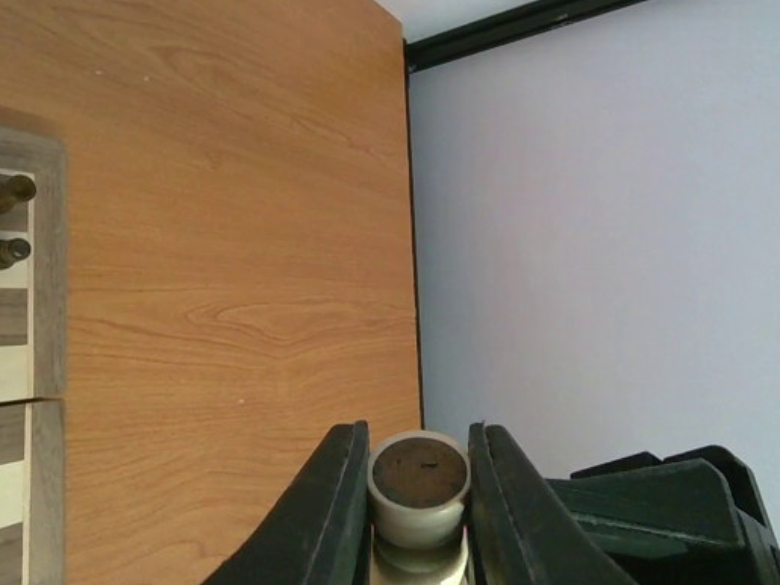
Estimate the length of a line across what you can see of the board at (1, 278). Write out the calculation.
Real size ≈ 14.2 cm
Edge pixels: (1, 128), (1, 402)
Apparent size = 402 - 128 = 274 px
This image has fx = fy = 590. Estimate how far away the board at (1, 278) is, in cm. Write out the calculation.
Depth = focal length × real size / apparent size = 590 × 14.2 / 274 = 30.6 cm
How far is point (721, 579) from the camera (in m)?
0.126
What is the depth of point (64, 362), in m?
0.320
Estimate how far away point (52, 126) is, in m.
0.356
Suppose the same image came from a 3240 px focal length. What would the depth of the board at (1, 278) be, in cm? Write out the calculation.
Depth = focal length × real size / apparent size = 3240 × 14.2 / 274 = 167.9 cm
